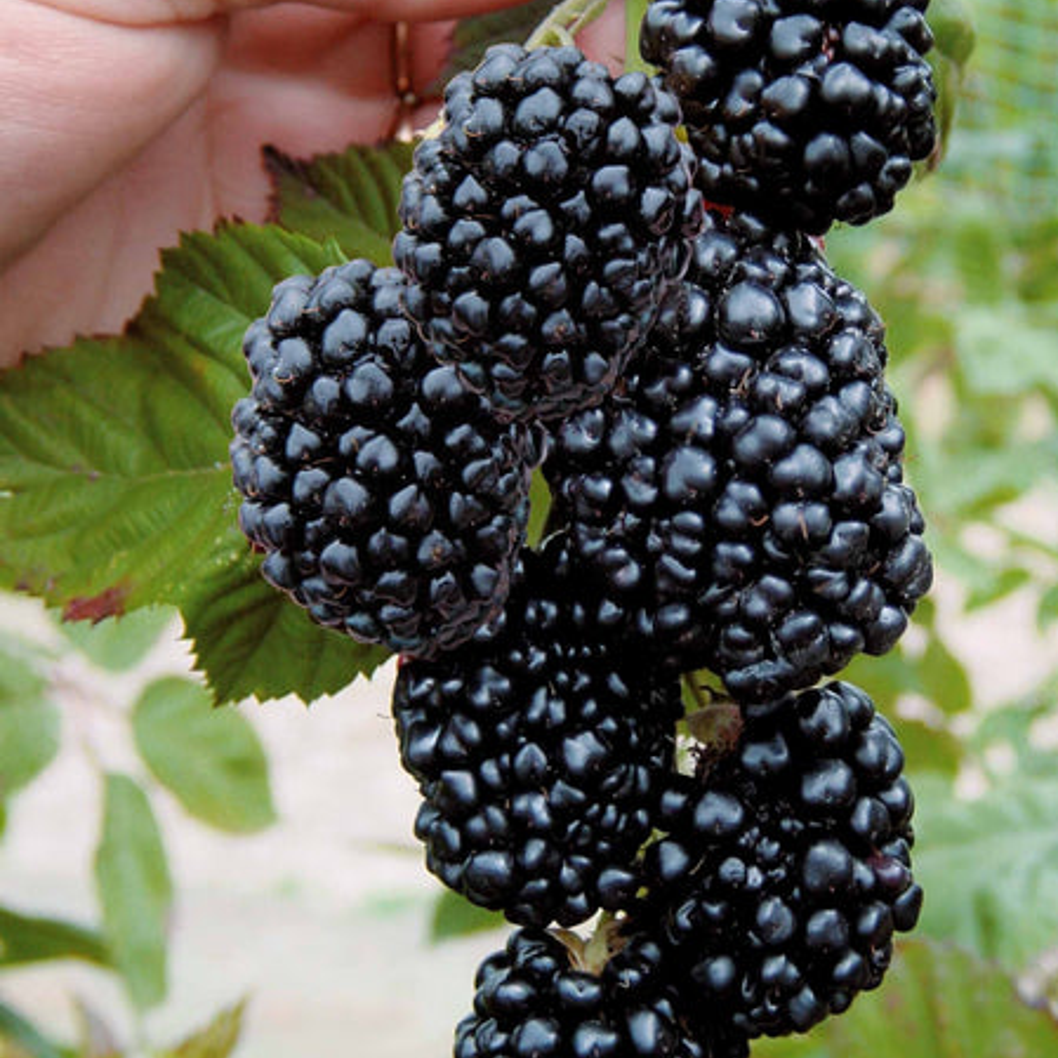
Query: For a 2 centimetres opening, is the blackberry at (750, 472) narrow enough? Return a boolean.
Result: false
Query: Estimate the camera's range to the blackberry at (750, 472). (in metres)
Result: 0.197 metres
